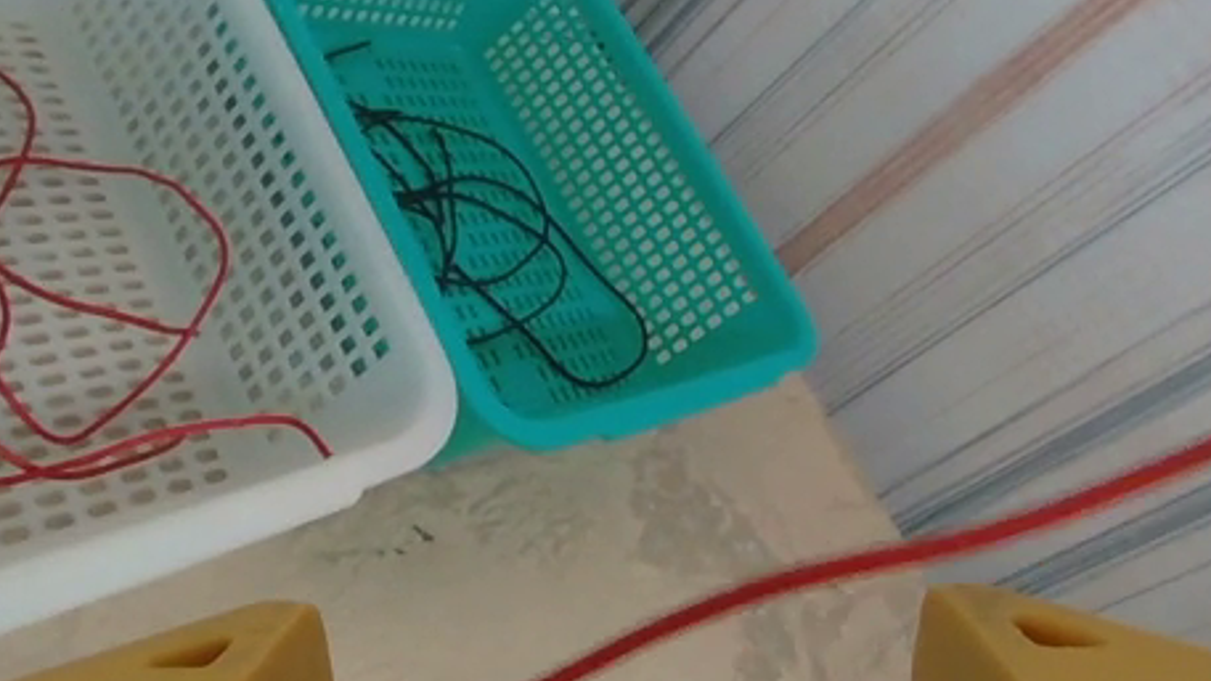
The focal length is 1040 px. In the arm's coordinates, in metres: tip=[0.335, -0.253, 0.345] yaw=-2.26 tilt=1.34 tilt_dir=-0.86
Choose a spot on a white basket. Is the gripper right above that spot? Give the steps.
White basket: pixel (377, 396)
Spot straight below the gripper: below the picture
Offset right in the picture ≈ 0.062 m
Offset up in the picture ≈ 0.216 m
Picture right, in the arm's axes = (cos(yaw), sin(yaw)) = (cos(-2.26), sin(-2.26)) = (-0.636, -0.772)
Picture up, in the arm's axes = (-sin(yaw), cos(yaw)) = (0.772, -0.636)
Move = offset right × picture right + offset up × picture up = 0.062 × (-0.636, -0.772) + 0.216 × (0.772, -0.636) = (0.127, -0.185) m
Goal = tip + move = (0.335, -0.253) + (0.127, -0.185) = (0.462, -0.438) m
Distance to move = √(0.127² + (-0.185)²) = 0.224 m
Lined up (within 0.02 m)? 0.224 ≥ 0.02, so no
